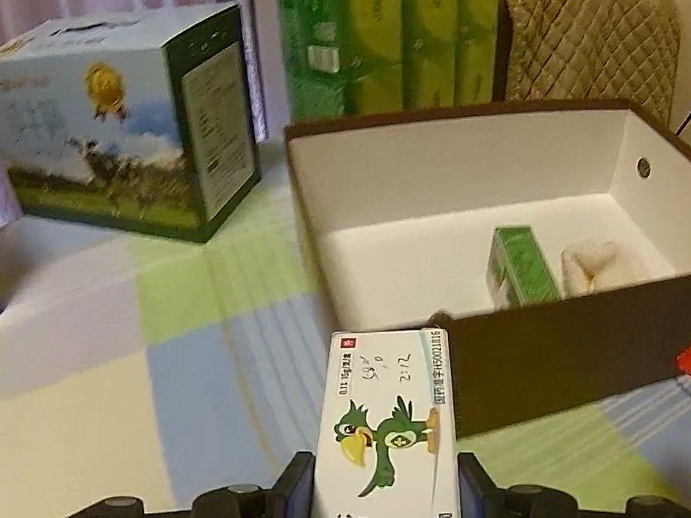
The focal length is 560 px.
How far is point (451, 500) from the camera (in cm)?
13.4
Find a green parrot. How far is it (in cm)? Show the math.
Location: (399, 430)
Edge pixels: (344, 453), (436, 415)
Span in pixels = √((436 − 344)² + (453 − 415)²) = 100 px
True span ≈ 2.7 cm
Depth = focal length × true span / span in pixels = 560 × 2.7 / 100 = 15.1 cm
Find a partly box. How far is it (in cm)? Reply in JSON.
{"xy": [120, 119], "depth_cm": 42.9}
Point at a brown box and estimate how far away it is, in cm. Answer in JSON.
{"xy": [403, 200], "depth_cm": 51.6}
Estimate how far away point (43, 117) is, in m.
0.445
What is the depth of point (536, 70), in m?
0.702
